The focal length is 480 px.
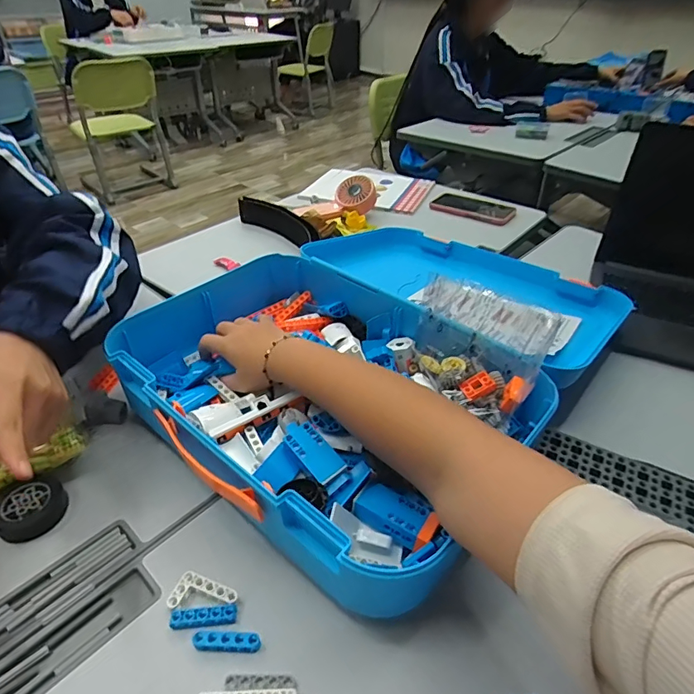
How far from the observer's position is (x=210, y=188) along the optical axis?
2.504m

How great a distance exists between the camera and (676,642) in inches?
7.81

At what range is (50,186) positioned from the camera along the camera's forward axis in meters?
0.621

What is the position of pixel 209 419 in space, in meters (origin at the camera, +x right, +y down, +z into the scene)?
(-0.142, 0.074, 0.491)

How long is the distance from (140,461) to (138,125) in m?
2.250

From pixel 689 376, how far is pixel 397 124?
1.479 m

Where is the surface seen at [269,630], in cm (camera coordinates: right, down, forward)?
(-5.9, 21.7, 36.7)

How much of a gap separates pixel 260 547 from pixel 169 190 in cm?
245.5

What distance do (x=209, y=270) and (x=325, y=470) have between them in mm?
482

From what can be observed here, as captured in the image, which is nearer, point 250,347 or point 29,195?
point 250,347

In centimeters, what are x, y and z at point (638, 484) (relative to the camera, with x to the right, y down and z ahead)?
(27.0, 12.7, 44.3)

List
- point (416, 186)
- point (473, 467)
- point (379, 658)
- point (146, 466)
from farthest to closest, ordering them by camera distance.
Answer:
point (416, 186) > point (146, 466) > point (379, 658) > point (473, 467)

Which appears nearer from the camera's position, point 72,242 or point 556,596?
point 556,596

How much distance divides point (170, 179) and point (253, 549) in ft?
8.093

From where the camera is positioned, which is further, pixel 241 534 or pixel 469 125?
pixel 469 125

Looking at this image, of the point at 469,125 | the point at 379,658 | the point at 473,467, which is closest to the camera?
the point at 473,467

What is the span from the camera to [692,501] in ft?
1.410

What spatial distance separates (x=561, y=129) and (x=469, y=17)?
512mm

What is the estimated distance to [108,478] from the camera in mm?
474

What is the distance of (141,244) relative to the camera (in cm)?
201.9

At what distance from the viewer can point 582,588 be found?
9.35 inches

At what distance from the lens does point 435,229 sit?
3.133 ft

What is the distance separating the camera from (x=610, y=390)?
664mm
